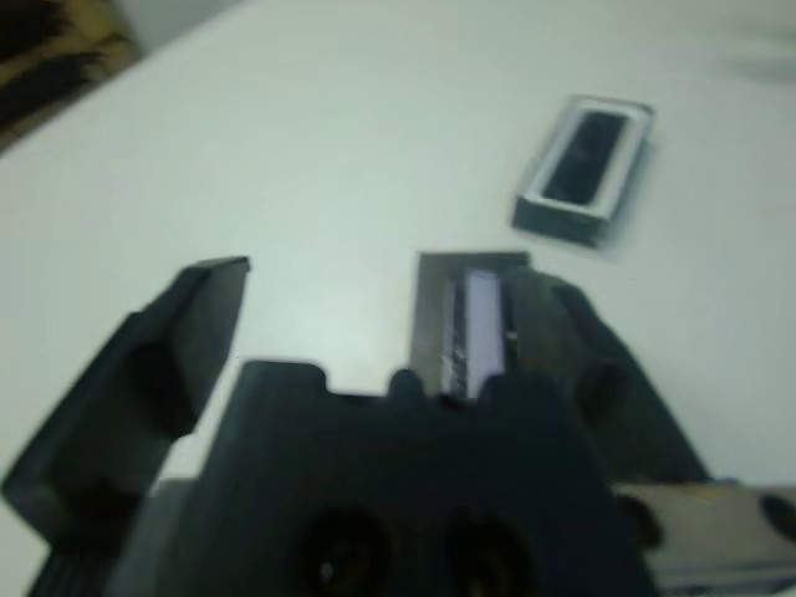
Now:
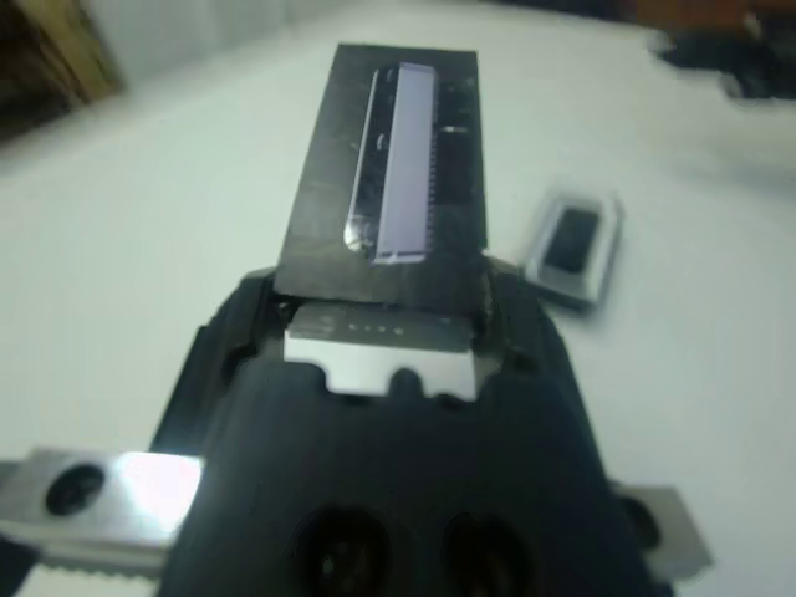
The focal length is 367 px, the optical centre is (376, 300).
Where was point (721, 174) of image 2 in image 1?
[770, 63]
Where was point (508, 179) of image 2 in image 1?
[520, 83]
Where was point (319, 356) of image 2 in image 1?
[307, 298]
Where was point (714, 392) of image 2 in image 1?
[739, 317]
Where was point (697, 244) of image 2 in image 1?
[737, 146]
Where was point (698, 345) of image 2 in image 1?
[726, 264]
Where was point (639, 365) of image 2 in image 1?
[655, 289]
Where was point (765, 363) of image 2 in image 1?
out of view
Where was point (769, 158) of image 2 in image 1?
out of view
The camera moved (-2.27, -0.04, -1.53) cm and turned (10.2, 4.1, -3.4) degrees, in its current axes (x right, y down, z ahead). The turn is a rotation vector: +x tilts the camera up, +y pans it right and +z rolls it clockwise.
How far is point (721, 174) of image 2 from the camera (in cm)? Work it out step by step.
Match in image 1: (770, 63)
Lens distortion: too large to triangulate
Depth ≈ 34.6 cm
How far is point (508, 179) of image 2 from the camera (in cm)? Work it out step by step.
Match in image 1: (520, 83)
Lens distortion: small
Without the rotation = (520, 83) rotated by (-10.2, -4.1, 3.4) degrees = (490, 175)
Disparity in x = 490 - 508 = -18 px
Pixels from centre = 490 - 376 = 114 px
Depth = (focal length * move right - pixels from centre * move ahead) / disparity = (367 * (-2.27) - 114 * (-1.53)) / (-18) = (-833.09 - (-174.42)) / (-18) = -658.67 / (-18) = 36.6 cm
